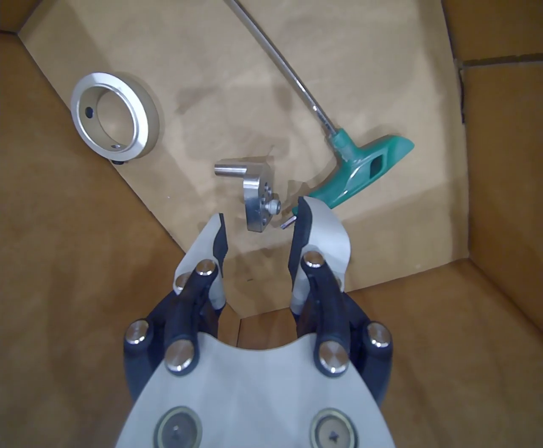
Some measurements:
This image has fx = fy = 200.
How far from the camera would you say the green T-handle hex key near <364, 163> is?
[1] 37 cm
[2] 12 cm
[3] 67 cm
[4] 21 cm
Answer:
2
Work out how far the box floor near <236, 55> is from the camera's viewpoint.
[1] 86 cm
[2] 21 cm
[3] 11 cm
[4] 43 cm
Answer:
3
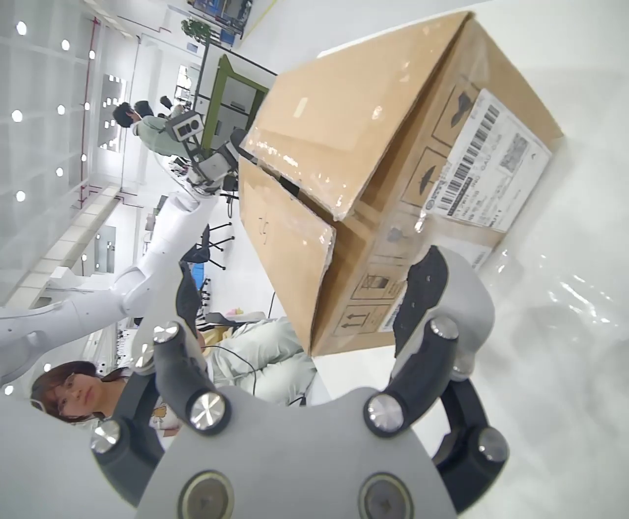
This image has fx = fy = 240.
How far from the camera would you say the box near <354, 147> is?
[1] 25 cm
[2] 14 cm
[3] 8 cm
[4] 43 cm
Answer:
2
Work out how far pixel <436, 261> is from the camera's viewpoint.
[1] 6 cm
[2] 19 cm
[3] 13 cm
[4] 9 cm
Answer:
4
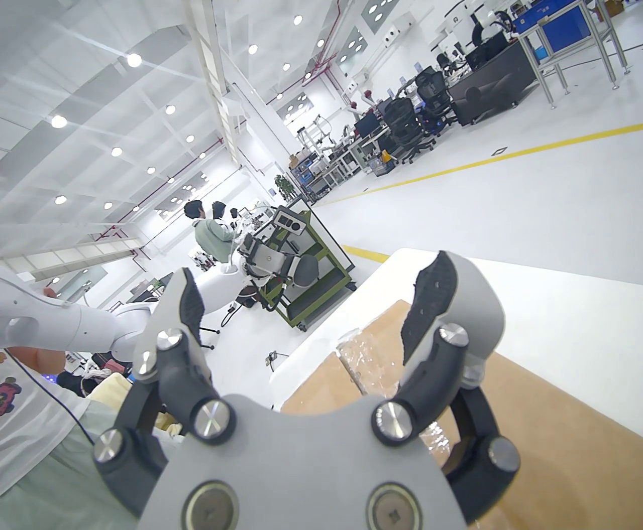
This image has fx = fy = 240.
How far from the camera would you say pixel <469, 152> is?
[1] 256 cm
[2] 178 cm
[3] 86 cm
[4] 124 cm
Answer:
1
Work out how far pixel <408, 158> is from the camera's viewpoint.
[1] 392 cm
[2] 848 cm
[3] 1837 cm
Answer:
1
